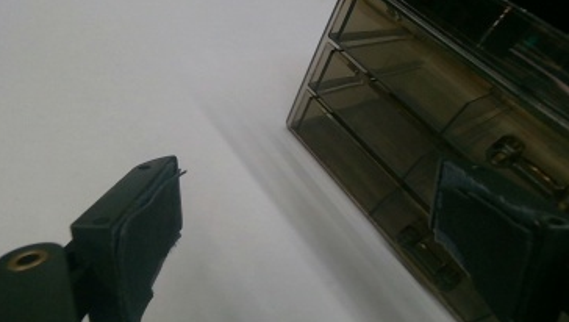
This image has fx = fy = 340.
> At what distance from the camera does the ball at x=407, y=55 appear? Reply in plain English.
I can't answer that: there isn't a ball in the photo.
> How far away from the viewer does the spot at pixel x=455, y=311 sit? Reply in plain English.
I'd say 0.173 m.
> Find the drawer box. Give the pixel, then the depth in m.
x=432, y=114, 0.152 m
